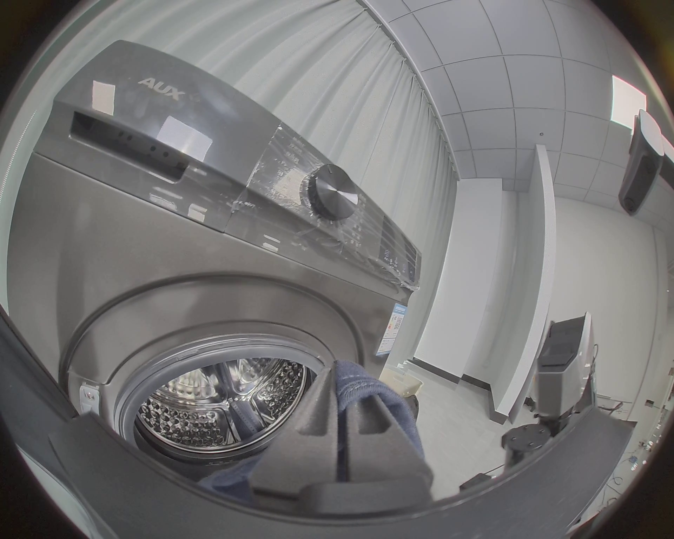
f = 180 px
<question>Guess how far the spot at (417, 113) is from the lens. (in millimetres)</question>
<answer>Close to 1285 mm.</answer>
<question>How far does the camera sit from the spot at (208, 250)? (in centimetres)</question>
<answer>12.4 cm.</answer>
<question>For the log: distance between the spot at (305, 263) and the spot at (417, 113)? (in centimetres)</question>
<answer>Around 199.0 cm.</answer>
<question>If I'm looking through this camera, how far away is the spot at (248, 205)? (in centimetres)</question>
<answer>It's roughly 13.5 cm from the lens.</answer>
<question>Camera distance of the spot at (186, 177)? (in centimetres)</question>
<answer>It's about 10.0 cm away.</answer>
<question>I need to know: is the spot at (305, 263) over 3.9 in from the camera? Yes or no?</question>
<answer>yes</answer>
